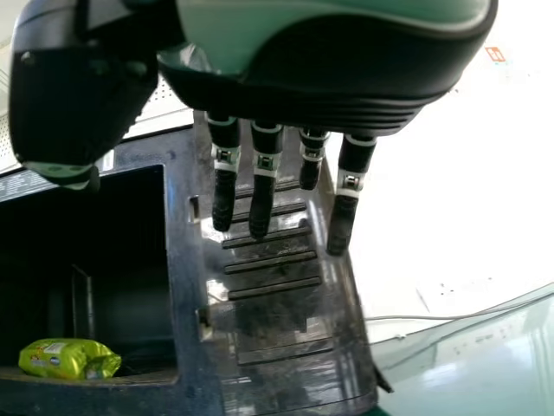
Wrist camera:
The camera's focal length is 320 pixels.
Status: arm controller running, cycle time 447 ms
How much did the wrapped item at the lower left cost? Can't tell from the photo
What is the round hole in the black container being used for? The container's opening isn't round; it looks roughly rectangular.
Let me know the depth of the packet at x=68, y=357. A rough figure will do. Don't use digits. two hundred fifty-two millimetres
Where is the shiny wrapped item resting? Inside the black bin
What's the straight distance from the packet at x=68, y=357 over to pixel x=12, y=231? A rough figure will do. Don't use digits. two hundred two millimetres
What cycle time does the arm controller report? The arm controller reports a cycle time of 447 ms.
